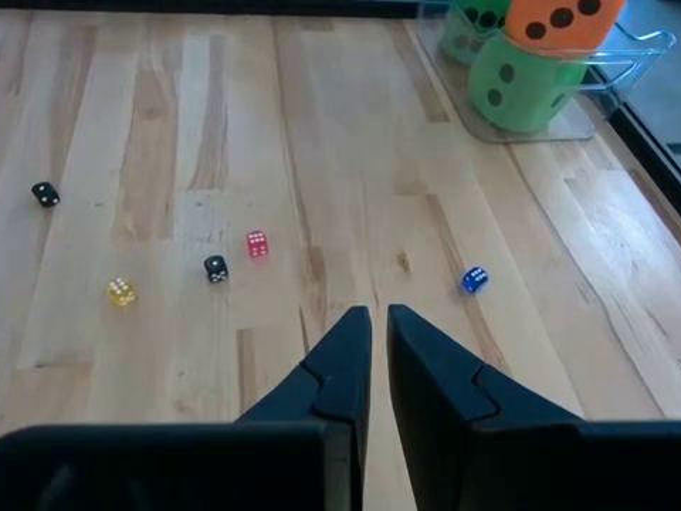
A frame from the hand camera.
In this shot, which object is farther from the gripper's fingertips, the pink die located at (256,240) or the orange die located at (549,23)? the orange die
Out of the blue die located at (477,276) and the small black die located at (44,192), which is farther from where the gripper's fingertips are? the small black die
